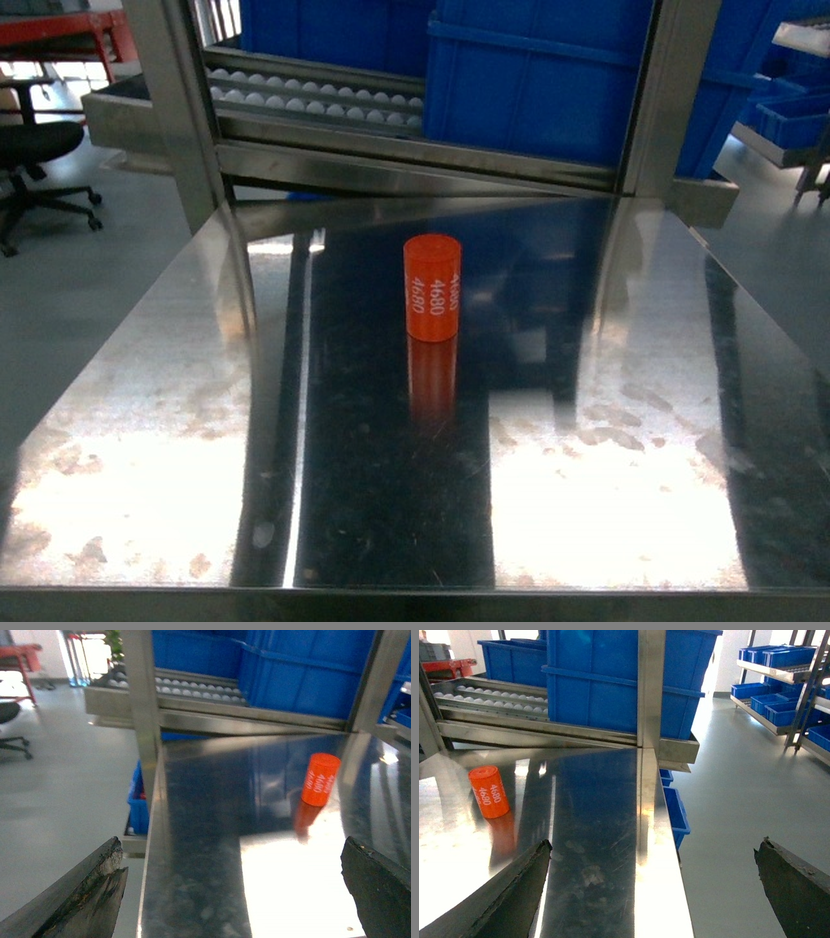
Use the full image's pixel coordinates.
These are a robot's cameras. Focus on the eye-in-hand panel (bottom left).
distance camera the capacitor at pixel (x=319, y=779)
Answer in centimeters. 43.2
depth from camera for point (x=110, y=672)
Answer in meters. 0.947
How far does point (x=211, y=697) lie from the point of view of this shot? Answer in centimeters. 94.4
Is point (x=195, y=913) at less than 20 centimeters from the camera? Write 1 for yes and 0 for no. 0
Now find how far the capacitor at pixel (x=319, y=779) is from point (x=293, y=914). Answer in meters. 0.232
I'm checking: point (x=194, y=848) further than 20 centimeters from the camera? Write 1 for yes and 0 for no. 1
